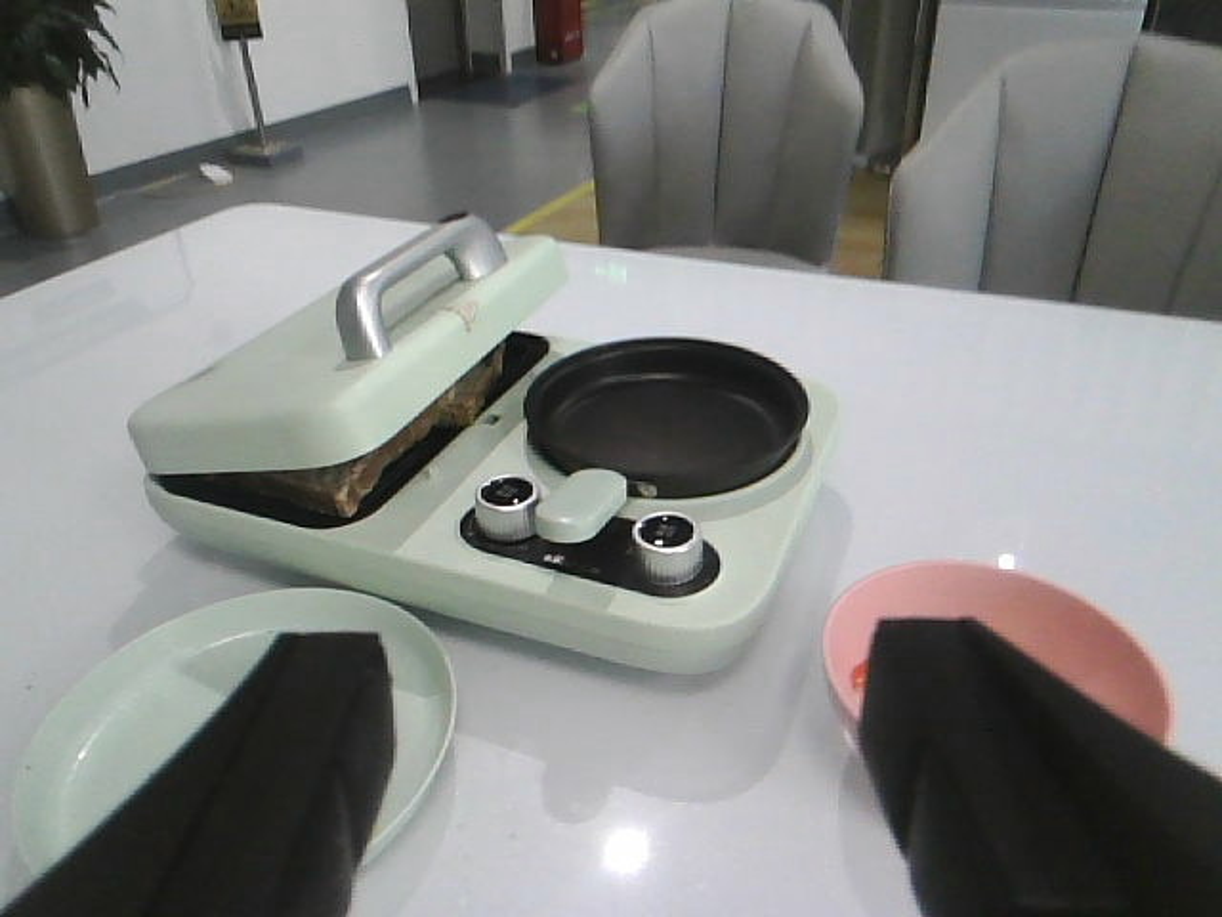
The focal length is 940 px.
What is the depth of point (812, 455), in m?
0.523
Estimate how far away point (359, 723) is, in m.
0.094
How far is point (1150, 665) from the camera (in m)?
0.381
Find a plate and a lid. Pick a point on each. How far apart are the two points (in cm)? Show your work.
Plate: pixel (128, 715), depth ≈ 44.4 cm
Lid: pixel (333, 381), depth ≈ 45.7 cm
Difference in the image plane ≈ 18.2 cm
Depth difference = 45.7 - 44.4 = 1.3 cm
Distance = √(difference in the image plane² + depth difference²) = √(18.2² + 1.3²) = 18.2 cm
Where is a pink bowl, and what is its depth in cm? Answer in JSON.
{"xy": [1054, 625], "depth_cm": 42.2}
